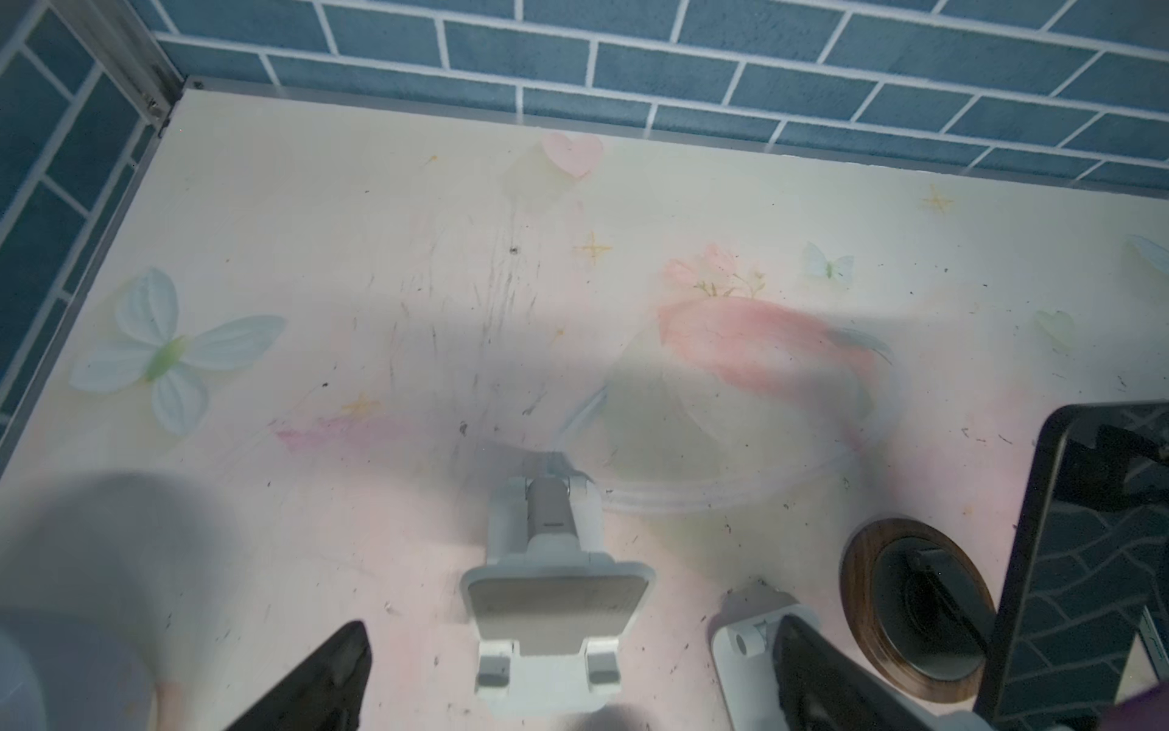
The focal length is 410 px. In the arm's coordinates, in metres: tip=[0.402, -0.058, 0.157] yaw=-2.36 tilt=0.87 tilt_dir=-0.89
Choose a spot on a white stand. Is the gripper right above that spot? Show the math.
White stand: at (556, 602)
Where the gripper would land: (546, 618)
Offset right in the image ≈ 0.003 m
Offset up in the image ≈ 0.006 m
Image right, in the arm's axes = (cos(yaw), sin(yaw)) = (cos(-2.36), sin(-2.36)) = (-0.710, -0.704)
Image up, in the arm's axes = (-sin(yaw), cos(yaw)) = (0.704, -0.710)
Move = offset right × image right + offset up × image up = 0.003 × (-0.710, -0.704) + 0.006 × (0.704, -0.710) = (0.002, -0.006) m
Target = tip + move = (0.402, -0.058) + (0.002, -0.006) = (0.404, -0.064) m
Distance to move = √(0.002² + (-0.006)²) = 0.006 m
Lined up (within 0.02 m)? 0.006 < 0.02, so yes
